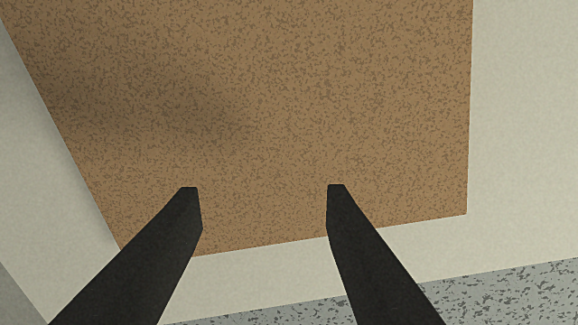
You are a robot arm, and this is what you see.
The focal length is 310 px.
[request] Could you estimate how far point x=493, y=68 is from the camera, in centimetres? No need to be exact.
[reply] 21
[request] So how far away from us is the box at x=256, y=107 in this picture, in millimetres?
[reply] 192
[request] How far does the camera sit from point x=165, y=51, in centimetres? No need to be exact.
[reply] 18
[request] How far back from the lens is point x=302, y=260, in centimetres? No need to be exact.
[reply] 27
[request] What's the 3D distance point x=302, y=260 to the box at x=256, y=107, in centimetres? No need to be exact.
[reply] 15
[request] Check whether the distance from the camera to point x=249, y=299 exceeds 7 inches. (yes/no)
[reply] yes
